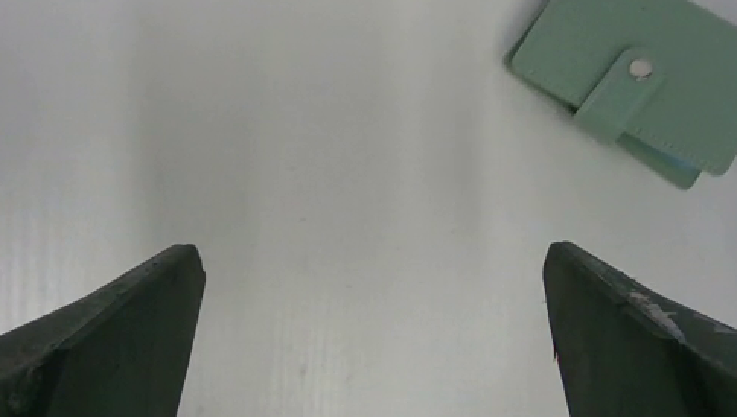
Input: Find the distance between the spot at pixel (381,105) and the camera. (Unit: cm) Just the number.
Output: 28.5
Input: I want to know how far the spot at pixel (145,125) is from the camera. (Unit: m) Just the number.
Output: 0.254
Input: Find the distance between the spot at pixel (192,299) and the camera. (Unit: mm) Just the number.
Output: 143
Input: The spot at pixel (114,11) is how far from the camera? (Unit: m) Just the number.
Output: 0.250
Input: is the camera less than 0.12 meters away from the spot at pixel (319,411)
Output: No
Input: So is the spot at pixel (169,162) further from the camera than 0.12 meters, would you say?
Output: Yes
